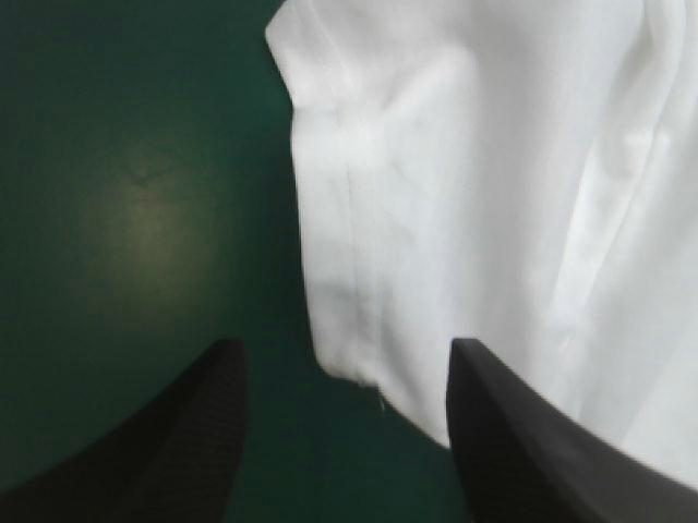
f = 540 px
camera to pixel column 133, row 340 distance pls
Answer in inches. It's 7.5 in away.
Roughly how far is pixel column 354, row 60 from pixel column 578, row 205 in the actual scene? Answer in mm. About 87 mm.
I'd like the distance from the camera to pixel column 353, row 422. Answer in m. Estimated at 0.193 m.
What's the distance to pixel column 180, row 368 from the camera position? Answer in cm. I'd say 19.2 cm.
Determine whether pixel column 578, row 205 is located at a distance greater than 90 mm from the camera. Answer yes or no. Yes
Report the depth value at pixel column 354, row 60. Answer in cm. Looks like 17.1 cm.
